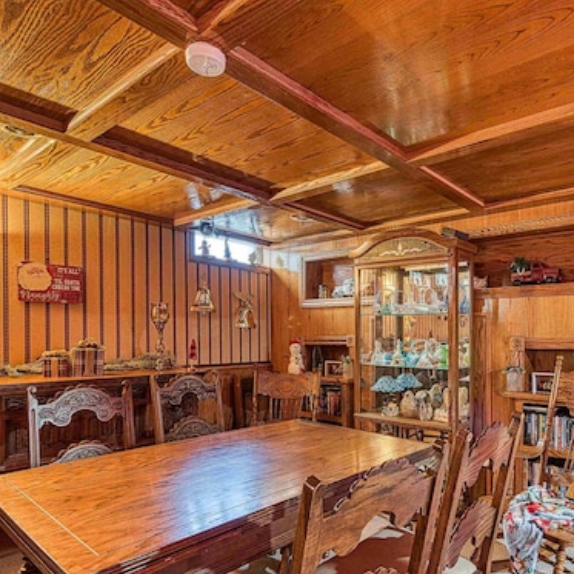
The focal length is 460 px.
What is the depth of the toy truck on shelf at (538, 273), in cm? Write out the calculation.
Edge pixels: (510, 271), (561, 271)
True size ≈ 36.9 cm
Size in pixels = 561 − 510 = 51 px
Depth = focal length × true size / size in pixels = 460 × 36.9 / 51 = 332.8 cm
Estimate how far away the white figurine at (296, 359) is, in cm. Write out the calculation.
Edge pixels: (295, 340), (295, 375)
True size ≈ 33.1 cm
Size in pixels = 375 − 340 = 35 px
Depth = focal length × true size / size in pixels = 460 × 33.1 / 35 = 435.0 cm
